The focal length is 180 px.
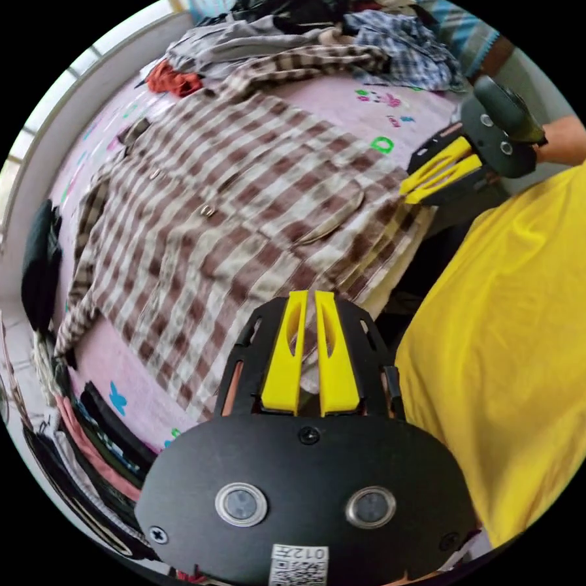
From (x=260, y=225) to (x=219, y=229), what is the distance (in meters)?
0.074

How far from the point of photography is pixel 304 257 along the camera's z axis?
286 millimetres

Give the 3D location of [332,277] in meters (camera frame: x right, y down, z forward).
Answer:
(0.061, -0.025, 0.283)

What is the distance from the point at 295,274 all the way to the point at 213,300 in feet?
0.485

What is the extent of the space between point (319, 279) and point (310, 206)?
0.129m

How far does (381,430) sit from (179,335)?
38.1 cm

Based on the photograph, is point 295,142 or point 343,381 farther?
point 295,142

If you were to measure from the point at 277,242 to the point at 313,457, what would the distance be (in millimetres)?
287

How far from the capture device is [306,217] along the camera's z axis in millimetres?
295

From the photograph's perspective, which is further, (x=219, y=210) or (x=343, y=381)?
(x=219, y=210)

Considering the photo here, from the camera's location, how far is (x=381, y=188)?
294mm

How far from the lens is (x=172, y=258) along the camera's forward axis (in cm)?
31.5

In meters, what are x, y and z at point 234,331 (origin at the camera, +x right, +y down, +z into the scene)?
(-0.094, 0.061, 0.285)

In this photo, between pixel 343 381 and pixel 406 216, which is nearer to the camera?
pixel 343 381

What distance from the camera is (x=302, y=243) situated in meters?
0.292

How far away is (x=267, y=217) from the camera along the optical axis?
0.301m

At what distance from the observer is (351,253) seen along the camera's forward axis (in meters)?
0.285

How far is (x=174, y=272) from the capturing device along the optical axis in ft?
1.046

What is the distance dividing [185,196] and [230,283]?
222 millimetres

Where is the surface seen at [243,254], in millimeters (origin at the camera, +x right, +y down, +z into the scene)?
(-82, -63, 294)

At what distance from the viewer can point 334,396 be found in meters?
0.062
